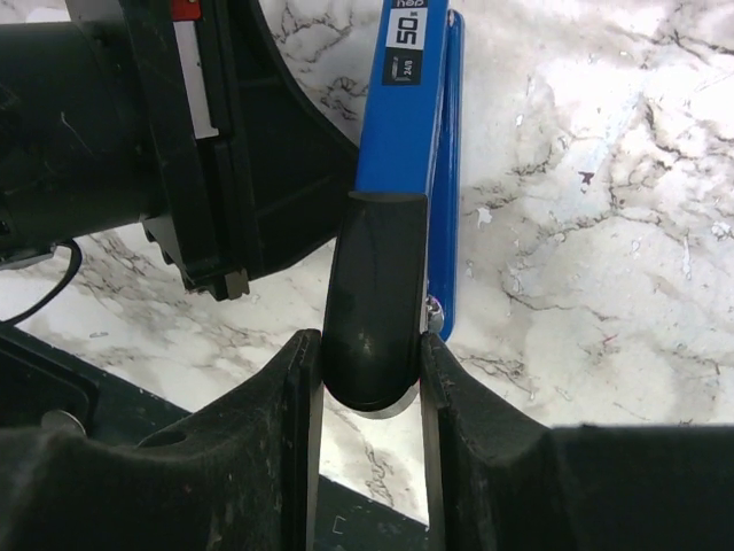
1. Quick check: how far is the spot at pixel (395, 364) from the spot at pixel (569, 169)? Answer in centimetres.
13 cm.
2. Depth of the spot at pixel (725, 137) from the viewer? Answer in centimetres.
20 cm.
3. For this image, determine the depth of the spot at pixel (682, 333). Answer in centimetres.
22 cm.
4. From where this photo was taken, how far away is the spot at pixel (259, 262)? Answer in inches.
7 in.
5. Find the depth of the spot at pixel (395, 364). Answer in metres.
0.13 m.
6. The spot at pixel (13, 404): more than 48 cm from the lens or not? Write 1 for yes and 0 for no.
0
